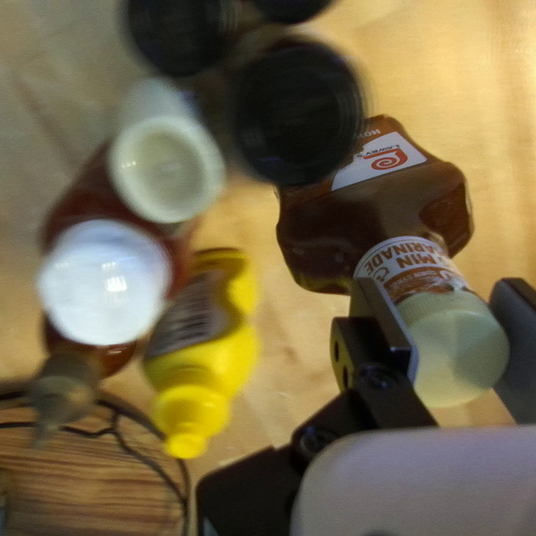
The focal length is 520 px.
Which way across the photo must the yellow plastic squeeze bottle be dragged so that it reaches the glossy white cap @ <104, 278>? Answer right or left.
left
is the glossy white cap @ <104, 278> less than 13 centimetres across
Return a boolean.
True
